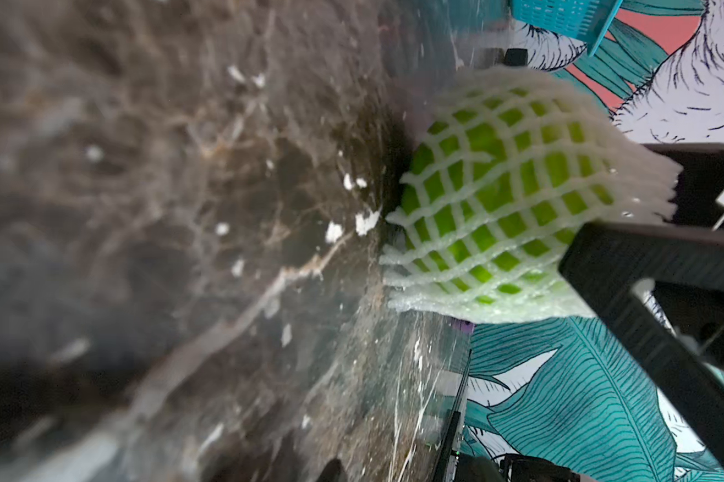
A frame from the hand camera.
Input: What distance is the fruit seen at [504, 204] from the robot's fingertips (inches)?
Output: 2.9 in
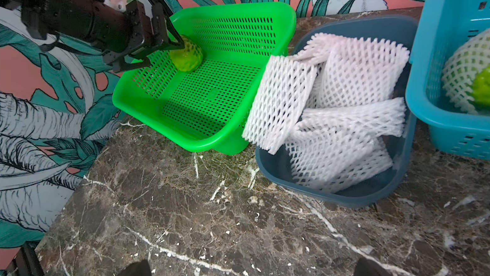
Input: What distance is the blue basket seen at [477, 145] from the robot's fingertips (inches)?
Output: 9.7 in
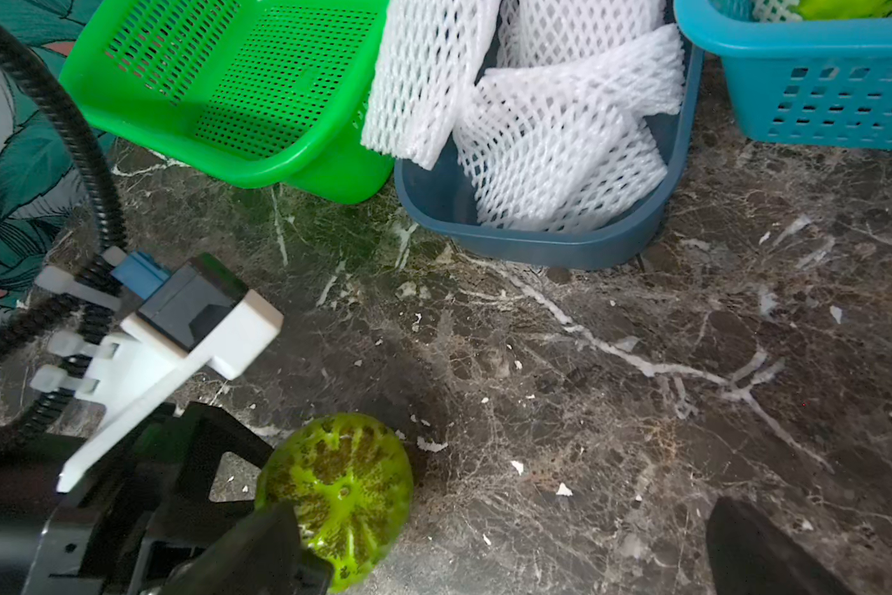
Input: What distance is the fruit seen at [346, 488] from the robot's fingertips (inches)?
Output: 5.4 in
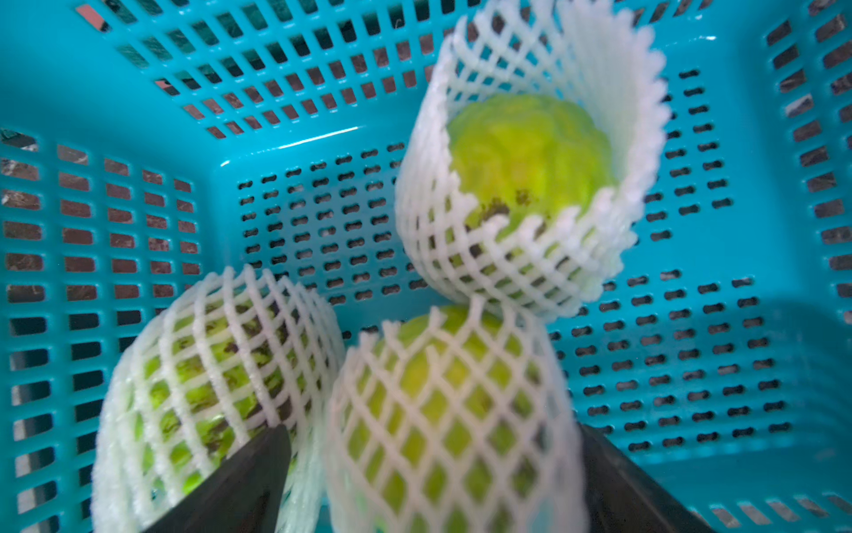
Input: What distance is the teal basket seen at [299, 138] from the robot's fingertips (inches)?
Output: 6.4 in
